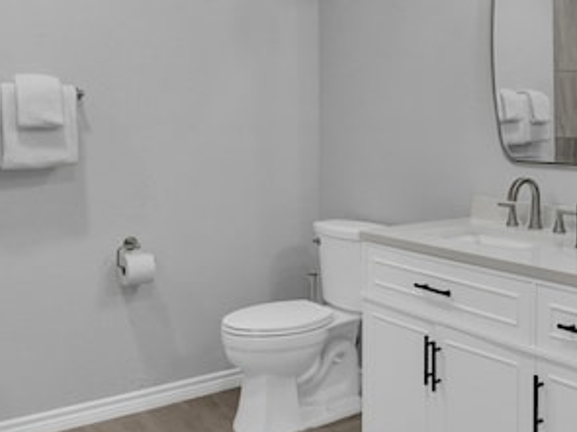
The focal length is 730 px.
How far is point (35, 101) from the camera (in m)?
2.820
